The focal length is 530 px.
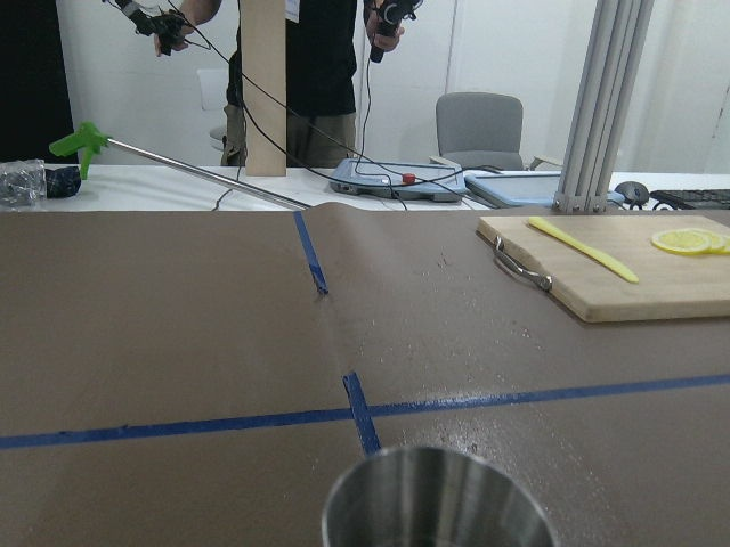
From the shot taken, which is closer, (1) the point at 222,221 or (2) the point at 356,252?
(2) the point at 356,252

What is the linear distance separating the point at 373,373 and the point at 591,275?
10.16 inches

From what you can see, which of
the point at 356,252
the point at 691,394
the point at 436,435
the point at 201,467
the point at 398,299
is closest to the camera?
the point at 201,467

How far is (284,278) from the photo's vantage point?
49.1 cm

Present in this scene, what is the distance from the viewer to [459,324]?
432mm

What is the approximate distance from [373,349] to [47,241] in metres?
0.37

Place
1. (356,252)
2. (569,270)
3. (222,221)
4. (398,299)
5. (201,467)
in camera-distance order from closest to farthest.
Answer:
(201,467)
(398,299)
(569,270)
(356,252)
(222,221)

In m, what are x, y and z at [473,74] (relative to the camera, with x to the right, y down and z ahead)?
(0.528, -0.986, 2.587)

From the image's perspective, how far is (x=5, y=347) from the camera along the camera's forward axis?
360 mm

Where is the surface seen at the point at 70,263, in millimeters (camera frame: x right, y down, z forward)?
(-272, -12, 488)

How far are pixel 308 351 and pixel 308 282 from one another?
0.12 m

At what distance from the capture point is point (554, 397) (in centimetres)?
34.9

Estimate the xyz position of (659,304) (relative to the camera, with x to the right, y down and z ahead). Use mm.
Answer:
(252, 24, 454)

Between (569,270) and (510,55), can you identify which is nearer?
(569,270)

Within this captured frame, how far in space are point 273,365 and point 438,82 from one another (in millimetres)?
2457

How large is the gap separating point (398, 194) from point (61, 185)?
2.145 feet

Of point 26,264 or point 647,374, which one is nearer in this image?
point 647,374

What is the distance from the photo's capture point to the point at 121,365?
13.83 inches

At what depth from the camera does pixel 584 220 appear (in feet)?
2.15

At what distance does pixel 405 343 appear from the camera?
39.9 cm

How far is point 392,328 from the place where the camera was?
0.42m

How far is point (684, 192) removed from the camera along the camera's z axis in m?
1.30

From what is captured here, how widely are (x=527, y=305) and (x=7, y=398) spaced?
1.285ft
